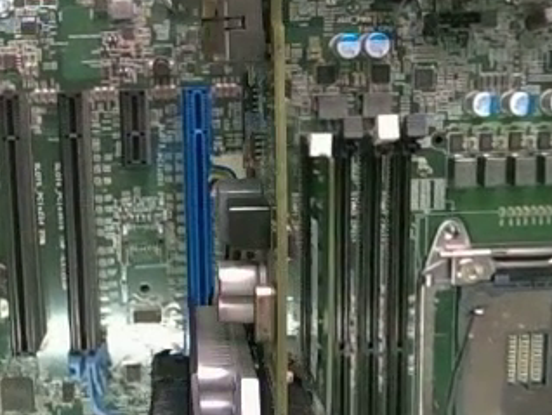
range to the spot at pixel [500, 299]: 25.3 centimeters.
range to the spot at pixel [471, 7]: 23.4 centimeters.
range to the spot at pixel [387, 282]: 24.8 centimeters.
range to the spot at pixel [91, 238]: 22.9 centimeters.
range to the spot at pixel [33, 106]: 22.0 centimeters.
